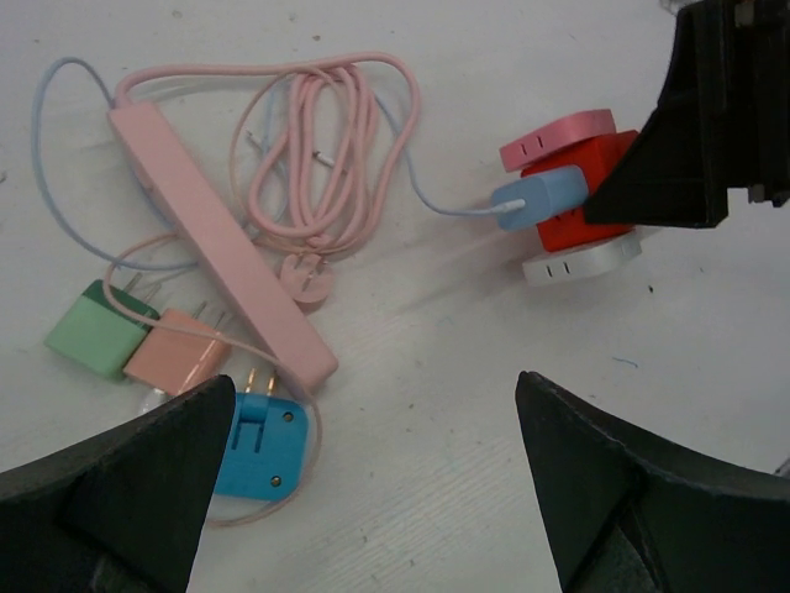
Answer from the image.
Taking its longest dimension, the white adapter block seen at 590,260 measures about 2.8 inches.
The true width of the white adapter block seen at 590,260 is 0.7 inches.
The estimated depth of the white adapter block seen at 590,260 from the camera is 11.2 inches.
